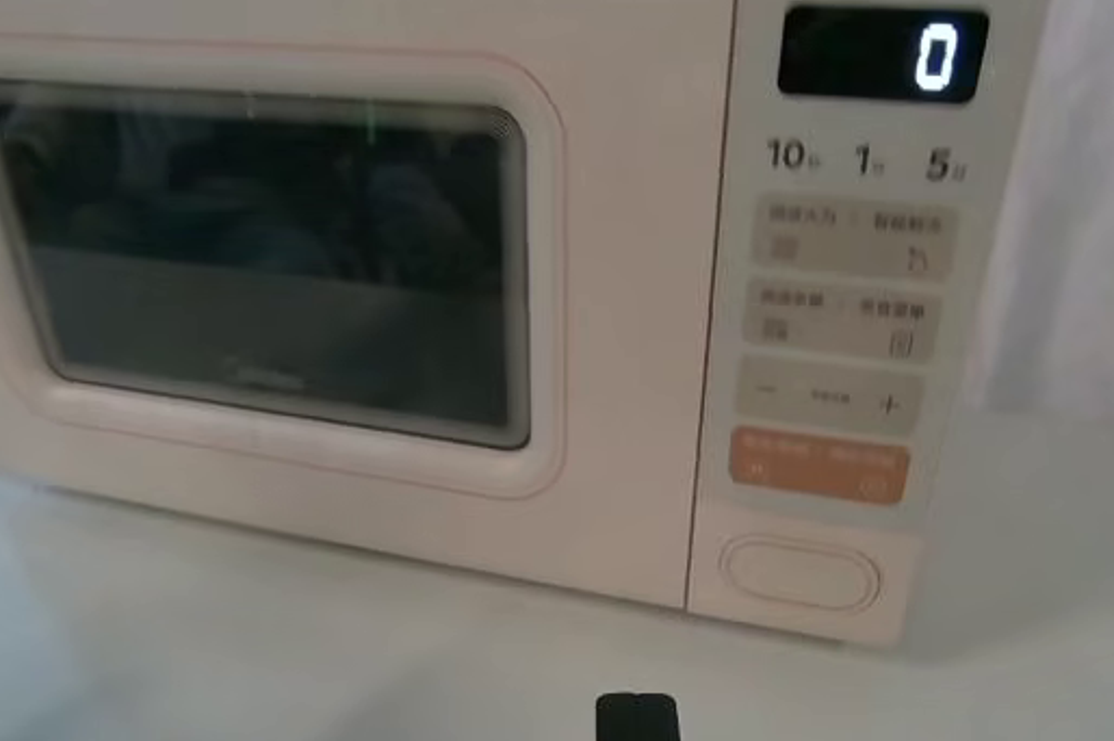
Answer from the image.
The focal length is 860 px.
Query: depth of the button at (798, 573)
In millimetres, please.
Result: Roughly 310 millimetres
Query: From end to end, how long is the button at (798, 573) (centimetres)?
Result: Roughly 5.6 centimetres
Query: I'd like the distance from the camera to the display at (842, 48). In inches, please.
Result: Roughly 9.0 inches
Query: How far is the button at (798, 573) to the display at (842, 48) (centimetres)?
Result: Roughly 17.6 centimetres
